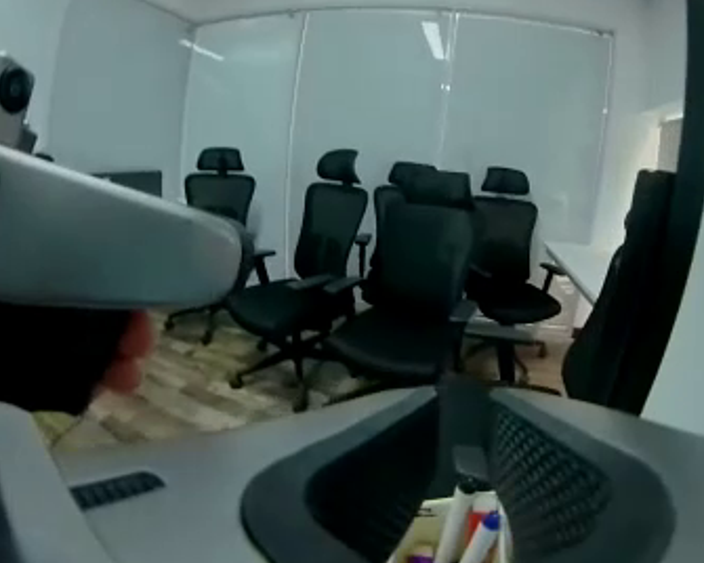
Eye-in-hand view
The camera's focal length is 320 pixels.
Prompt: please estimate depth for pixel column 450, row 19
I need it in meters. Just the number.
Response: 1.637

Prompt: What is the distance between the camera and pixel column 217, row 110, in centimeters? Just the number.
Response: 248.4

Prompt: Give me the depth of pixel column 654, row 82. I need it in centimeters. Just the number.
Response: 113.0

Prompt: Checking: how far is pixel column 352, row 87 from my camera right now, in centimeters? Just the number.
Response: 203.6

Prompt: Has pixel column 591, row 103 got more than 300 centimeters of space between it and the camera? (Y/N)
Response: N

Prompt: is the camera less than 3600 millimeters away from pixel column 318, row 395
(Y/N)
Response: Y

